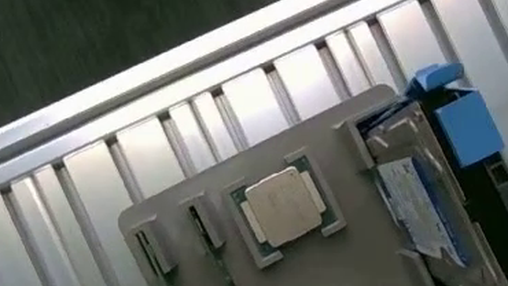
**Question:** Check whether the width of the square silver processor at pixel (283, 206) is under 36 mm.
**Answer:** no

